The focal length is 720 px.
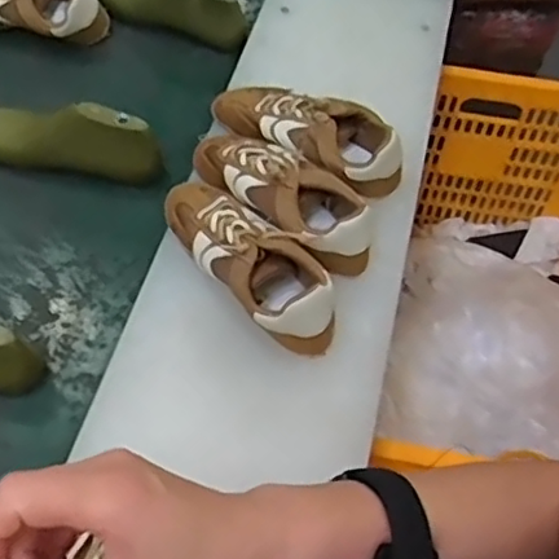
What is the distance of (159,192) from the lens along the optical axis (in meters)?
0.82

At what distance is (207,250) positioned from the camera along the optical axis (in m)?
0.67

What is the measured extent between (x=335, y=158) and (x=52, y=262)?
316 millimetres

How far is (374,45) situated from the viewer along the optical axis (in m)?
0.94

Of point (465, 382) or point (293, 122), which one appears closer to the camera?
point (293, 122)

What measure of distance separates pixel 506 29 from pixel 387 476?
1.17 metres

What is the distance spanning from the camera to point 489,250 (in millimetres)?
1209

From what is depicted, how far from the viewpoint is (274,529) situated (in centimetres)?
30.2

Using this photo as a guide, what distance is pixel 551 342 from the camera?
1.06 metres

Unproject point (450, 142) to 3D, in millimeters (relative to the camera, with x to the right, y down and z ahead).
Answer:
(279, -222, 1175)

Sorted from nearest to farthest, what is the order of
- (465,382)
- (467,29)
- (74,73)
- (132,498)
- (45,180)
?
(132,498) → (45,180) → (74,73) → (465,382) → (467,29)

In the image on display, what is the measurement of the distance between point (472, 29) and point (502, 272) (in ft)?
1.53

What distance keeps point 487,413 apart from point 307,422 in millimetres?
486

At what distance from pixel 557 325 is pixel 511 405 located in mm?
147

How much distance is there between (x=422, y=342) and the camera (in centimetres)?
105.8

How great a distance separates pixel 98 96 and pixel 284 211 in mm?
343

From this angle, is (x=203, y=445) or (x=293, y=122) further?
(x=293, y=122)

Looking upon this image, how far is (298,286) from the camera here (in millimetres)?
699

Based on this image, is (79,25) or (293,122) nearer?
(293,122)

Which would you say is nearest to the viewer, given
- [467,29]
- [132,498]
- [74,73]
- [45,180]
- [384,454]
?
[132,498]

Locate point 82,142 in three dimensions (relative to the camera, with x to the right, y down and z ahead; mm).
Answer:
(-214, -148, 784)

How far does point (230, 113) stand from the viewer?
77.5 cm

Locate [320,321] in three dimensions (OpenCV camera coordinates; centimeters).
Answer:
(3.5, 3.7, 62.9)
